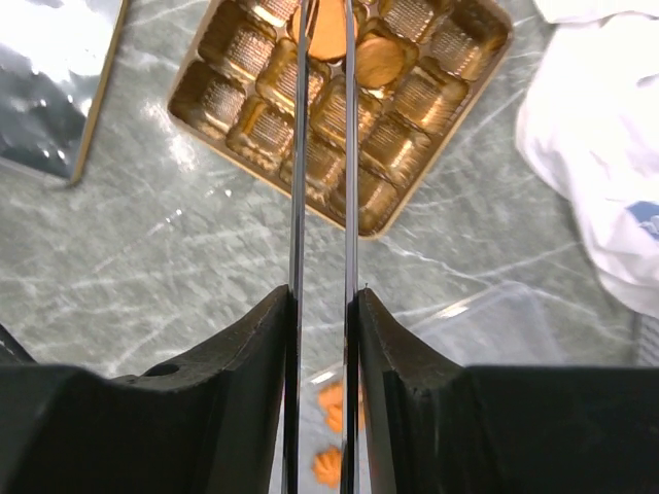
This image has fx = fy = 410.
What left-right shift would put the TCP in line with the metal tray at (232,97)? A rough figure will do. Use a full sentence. Lining my fingers up with the metal tray at (232,97) takes a sideways move of 0.07 m to the left.
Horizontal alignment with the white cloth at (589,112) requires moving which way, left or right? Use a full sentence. With respect to the fingers, the white cloth at (589,112) is located on the right.
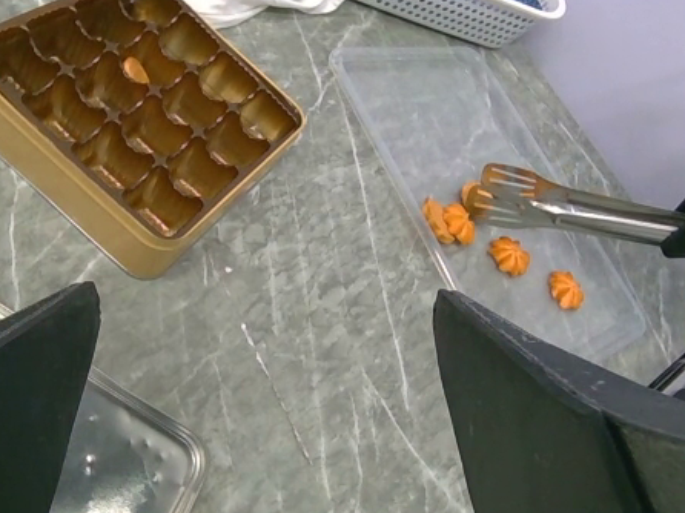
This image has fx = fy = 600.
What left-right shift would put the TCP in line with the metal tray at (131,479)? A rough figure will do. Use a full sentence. Lining my fingers up with the metal tray at (131,479) takes a sideways move of 0.09 m to the left.
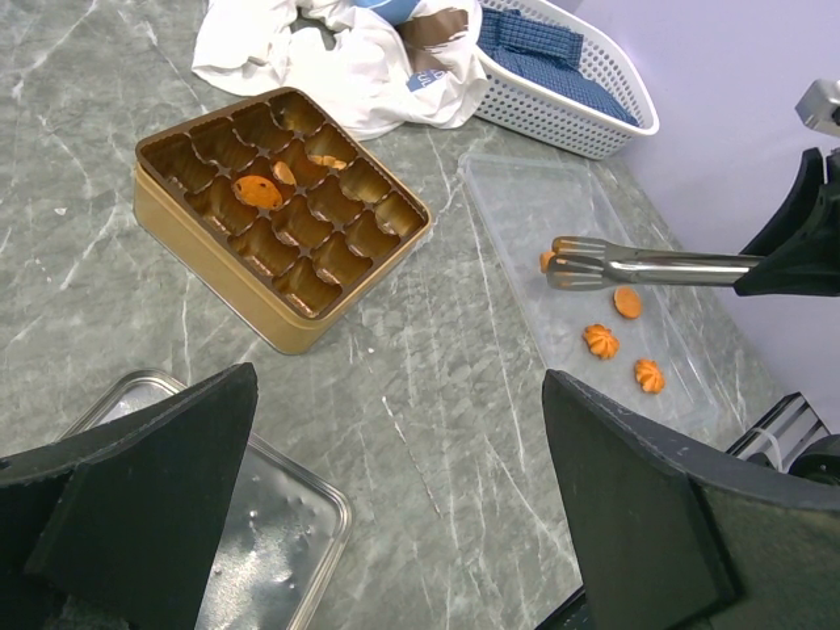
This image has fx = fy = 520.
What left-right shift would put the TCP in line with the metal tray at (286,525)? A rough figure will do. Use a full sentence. Lining my fingers up with the metal tray at (286,525) takes a sideways move of 0.08 m to the left.
